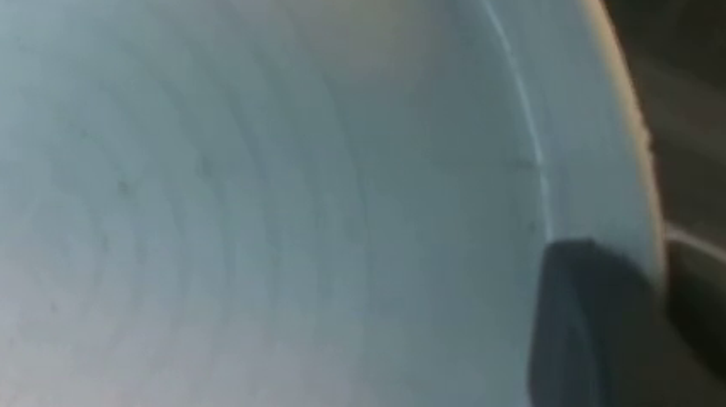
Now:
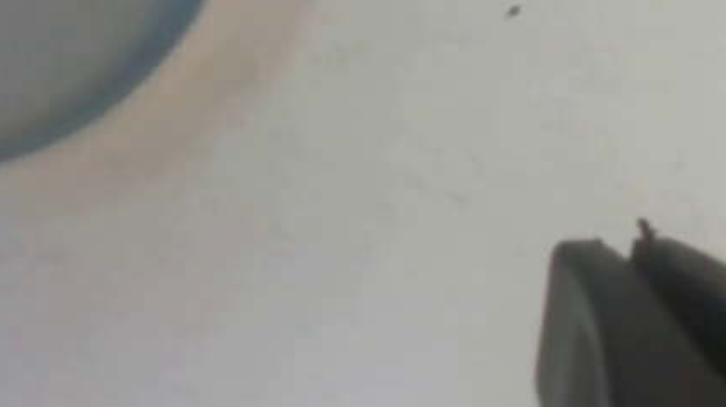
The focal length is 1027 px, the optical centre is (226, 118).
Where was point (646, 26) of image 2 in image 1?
out of view
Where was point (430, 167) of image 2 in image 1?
out of view
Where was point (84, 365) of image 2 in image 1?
out of view
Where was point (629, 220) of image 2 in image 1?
out of view
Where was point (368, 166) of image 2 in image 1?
out of view
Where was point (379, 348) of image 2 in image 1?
out of view
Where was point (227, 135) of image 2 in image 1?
out of view
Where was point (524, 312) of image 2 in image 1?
out of view
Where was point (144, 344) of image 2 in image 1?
out of view
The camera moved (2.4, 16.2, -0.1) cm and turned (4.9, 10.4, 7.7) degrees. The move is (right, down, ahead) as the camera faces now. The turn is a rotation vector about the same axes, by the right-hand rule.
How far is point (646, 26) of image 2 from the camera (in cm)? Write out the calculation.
Match in image 1: out of view, so can't triangulate
Depth ≈ 35.0 cm
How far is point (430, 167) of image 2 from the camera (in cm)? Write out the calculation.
Match in image 1: out of view, so can't triangulate
Depth ≈ 33.8 cm
